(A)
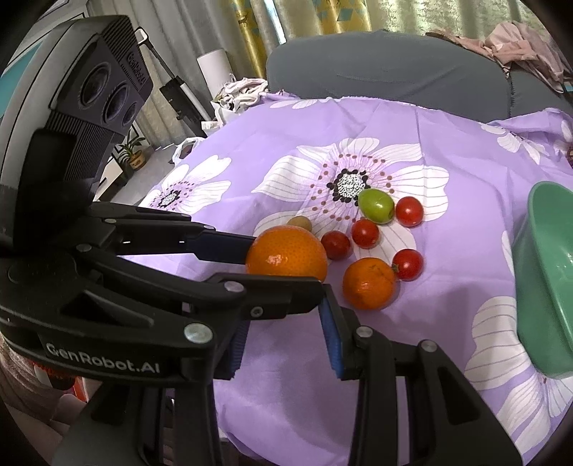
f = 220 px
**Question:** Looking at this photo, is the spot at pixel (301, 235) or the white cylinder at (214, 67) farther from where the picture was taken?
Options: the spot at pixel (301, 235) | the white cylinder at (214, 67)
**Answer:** the white cylinder at (214, 67)

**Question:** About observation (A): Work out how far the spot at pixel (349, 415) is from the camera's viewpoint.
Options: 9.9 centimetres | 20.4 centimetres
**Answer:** 9.9 centimetres

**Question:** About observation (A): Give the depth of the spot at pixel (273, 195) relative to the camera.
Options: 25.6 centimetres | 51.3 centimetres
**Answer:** 25.6 centimetres

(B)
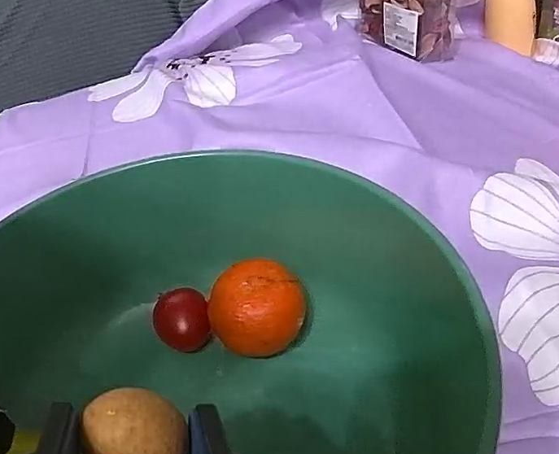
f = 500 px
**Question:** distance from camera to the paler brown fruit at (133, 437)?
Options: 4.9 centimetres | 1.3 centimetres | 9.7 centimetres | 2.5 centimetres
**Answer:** 9.7 centimetres

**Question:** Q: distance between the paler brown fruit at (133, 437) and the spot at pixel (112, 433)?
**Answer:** 0.5 centimetres

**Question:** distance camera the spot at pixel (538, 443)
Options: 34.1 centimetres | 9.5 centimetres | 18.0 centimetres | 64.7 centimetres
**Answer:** 18.0 centimetres

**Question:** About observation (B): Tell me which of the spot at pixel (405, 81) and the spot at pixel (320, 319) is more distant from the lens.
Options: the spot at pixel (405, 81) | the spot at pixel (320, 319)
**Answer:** the spot at pixel (405, 81)

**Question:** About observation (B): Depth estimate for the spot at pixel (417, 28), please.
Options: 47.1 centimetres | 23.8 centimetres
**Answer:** 47.1 centimetres

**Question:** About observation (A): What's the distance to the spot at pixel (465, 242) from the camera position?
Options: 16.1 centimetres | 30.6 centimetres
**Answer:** 16.1 centimetres

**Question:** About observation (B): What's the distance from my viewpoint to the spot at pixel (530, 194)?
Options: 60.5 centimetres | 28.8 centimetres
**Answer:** 28.8 centimetres

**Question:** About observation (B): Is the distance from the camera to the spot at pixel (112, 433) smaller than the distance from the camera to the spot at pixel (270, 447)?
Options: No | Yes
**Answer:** Yes

